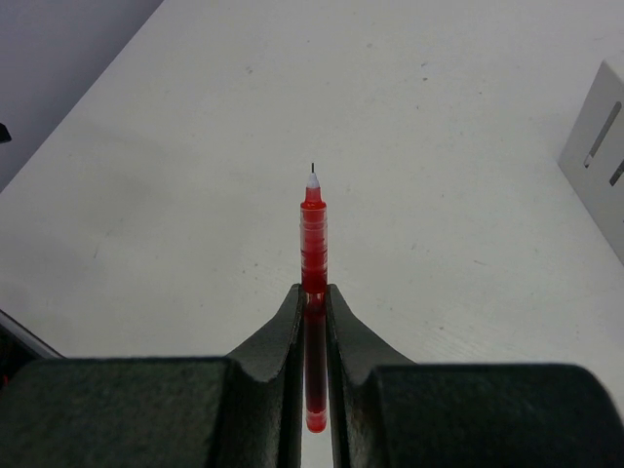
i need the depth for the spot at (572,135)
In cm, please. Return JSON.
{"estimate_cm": 34.5}
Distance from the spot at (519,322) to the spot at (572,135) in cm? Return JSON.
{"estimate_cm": 17.7}
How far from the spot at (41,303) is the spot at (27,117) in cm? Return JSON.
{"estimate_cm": 36.2}
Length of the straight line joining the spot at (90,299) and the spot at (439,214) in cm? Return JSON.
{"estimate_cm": 42.3}
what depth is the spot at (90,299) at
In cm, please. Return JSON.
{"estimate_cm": 46.5}
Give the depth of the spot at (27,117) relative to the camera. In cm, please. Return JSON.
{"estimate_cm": 64.6}
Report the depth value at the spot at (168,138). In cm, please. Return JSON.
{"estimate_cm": 55.7}
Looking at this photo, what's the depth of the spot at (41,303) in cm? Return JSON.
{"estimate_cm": 48.3}
